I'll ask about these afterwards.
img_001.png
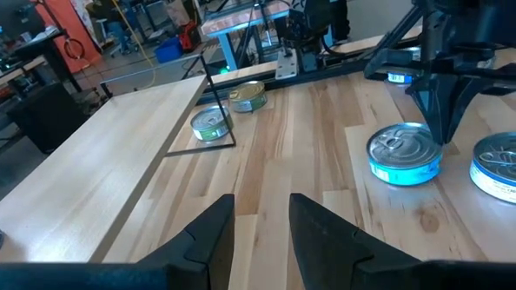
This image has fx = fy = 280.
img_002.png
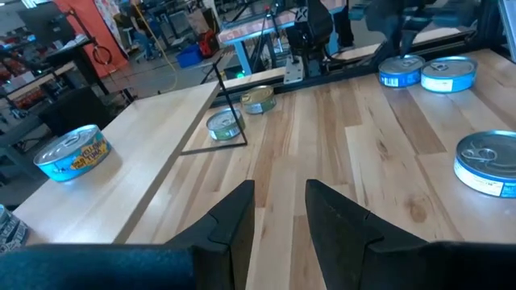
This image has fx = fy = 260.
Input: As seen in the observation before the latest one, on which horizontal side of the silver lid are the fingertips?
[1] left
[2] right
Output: [1]
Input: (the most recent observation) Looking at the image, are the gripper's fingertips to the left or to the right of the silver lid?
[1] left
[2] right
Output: [2]
